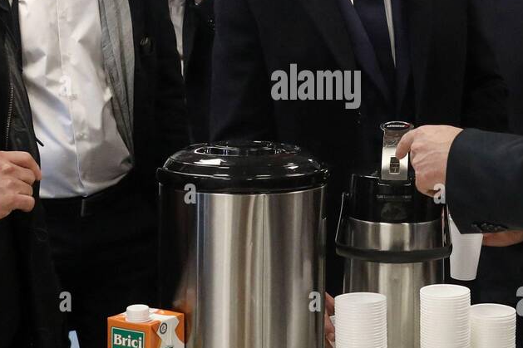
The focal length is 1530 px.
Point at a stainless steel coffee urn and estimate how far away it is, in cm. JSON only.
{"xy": [247, 274], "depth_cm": 224.4}
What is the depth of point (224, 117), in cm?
285.2
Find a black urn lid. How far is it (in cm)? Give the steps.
Position in the image: (243, 167)
Edges: (160, 169), (329, 171)
Size in pixels = sqrt((329 - 160)^2 + (171 - 169)^2) = 169 px
True size ≈ 25.0 cm
Depth = focal length * true size / size in pixels = 1530 * 25.0 / 169 = 226.3 cm
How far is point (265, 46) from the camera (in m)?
2.876
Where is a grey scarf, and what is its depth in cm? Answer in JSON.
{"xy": [110, 4], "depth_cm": 309.5}
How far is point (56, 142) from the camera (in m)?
3.027
